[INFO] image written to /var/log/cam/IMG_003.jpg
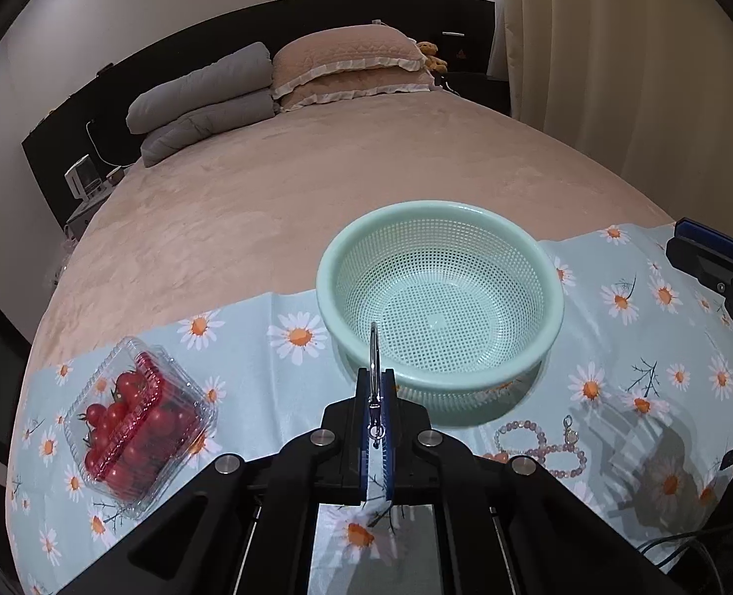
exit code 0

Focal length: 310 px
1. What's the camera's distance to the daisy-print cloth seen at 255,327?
Around 30.0 centimeters.
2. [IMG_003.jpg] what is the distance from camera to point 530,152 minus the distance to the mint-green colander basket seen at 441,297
Roughly 26.6 centimeters.
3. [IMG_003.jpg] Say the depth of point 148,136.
Point 148,136 sits about 89.5 centimeters away.
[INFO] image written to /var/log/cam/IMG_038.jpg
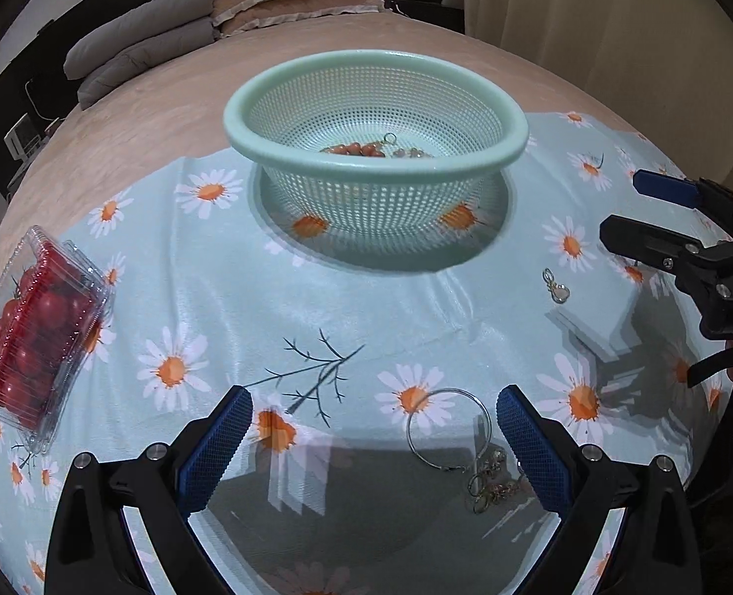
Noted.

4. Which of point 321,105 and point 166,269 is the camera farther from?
Point 321,105, it's more distant.
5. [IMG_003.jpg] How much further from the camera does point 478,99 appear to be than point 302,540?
Approximately 126.7 centimeters.
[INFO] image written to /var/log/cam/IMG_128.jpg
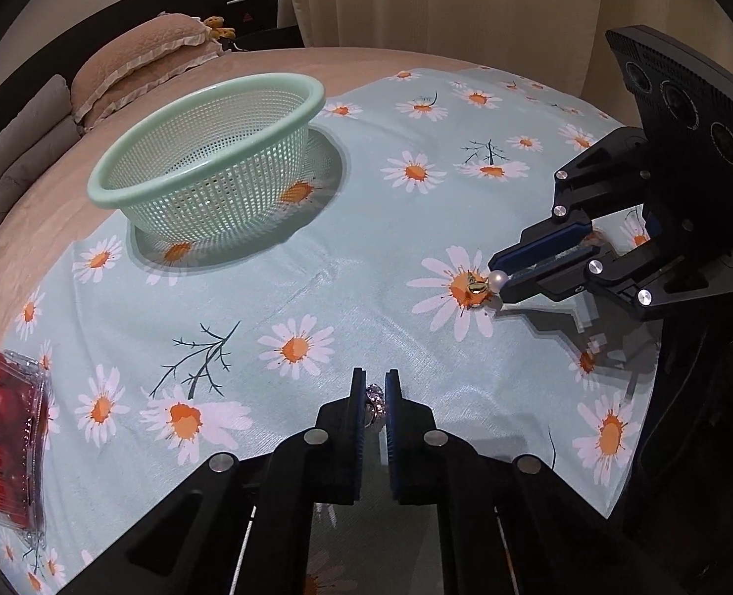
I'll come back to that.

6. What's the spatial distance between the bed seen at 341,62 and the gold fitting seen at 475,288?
It's about 58.6 centimeters.
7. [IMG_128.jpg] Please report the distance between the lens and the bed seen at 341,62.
I'd estimate 48.9 centimeters.
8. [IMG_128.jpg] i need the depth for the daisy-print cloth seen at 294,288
Its depth is about 18.0 centimeters.
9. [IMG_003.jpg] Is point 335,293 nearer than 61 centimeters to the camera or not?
Yes
